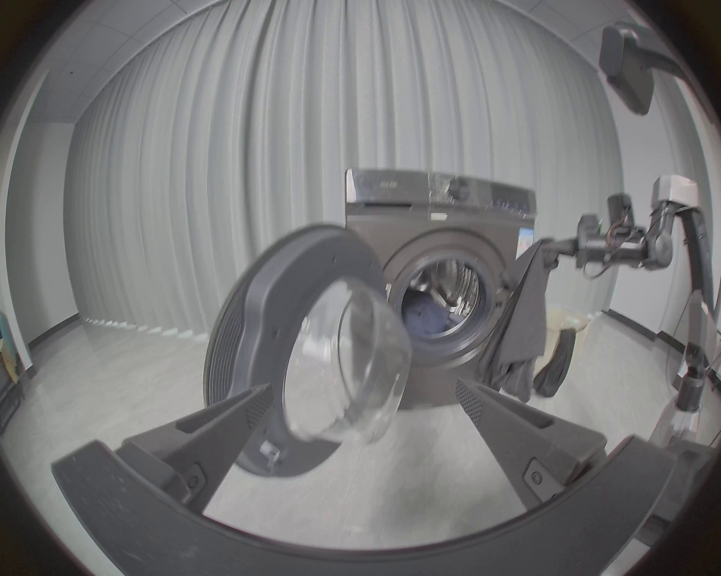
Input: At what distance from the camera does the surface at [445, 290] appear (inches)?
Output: About 33.7 in.
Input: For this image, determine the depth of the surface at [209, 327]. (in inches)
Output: About 43.7 in.
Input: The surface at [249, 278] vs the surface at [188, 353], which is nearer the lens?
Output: The surface at [249, 278].
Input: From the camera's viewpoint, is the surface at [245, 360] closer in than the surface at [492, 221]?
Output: Yep.
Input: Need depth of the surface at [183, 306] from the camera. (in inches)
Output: About 42.2 in.
